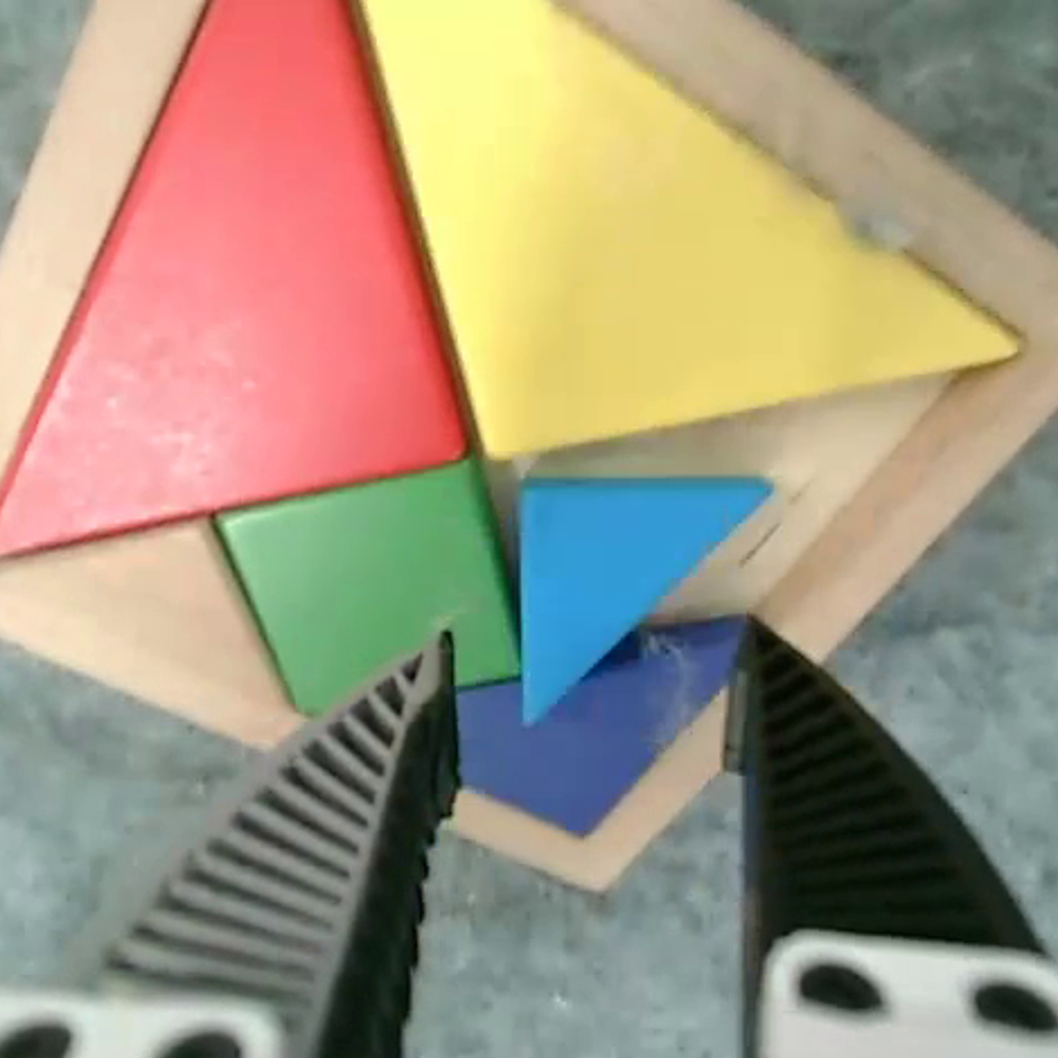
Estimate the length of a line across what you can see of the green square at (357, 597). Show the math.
True size ≈ 3.6 cm
Edge pixels: (259, 619), (503, 565)
Apparent size = sqrt((503 - 259)^2 + (619 - 565)^2) = 250 px
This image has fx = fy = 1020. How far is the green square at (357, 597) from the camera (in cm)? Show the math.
Distance from the camera = focal length * true size / apparent size = 1020 * 3.6 / 250 = 14.7 cm
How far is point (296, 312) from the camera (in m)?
0.125
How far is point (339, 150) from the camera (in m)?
0.117
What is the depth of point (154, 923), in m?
0.083
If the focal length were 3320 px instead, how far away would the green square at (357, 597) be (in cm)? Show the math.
Distance from the camera = focal length * true size / apparent size = 3320 * 3.6 / 250 = 47.8 cm
